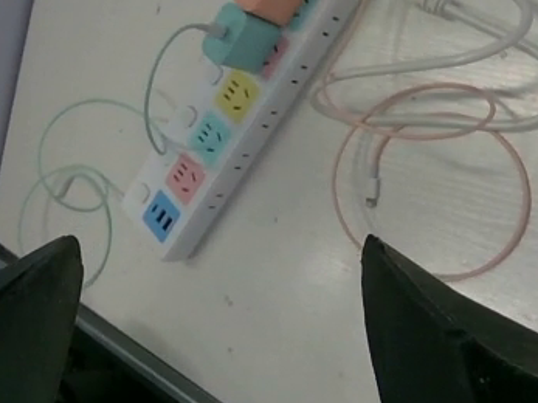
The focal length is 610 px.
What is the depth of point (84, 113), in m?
0.649
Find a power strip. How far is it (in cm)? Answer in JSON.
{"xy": [177, 194], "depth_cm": 51.3}
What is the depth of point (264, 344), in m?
0.487
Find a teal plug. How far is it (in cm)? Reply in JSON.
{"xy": [244, 48], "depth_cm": 43.9}
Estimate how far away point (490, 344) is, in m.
0.082
